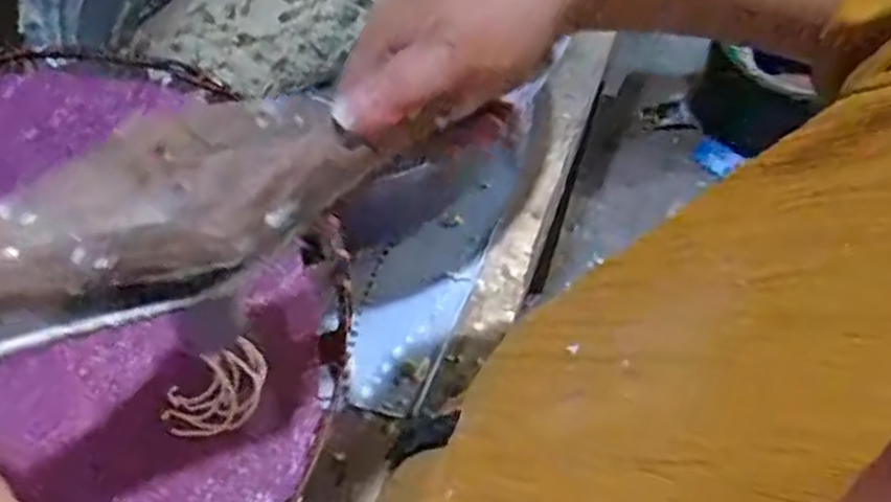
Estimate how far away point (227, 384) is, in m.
0.41
